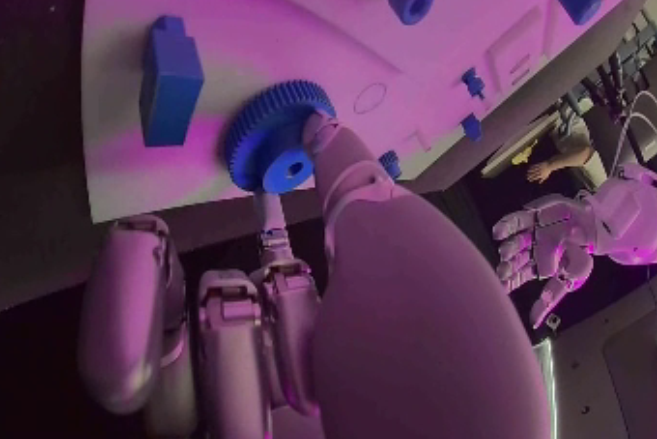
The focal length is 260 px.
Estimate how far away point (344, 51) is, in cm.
10.5
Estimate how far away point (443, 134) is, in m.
0.280
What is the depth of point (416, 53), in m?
0.114
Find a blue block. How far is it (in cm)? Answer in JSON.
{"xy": [174, 80], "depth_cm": 4.9}
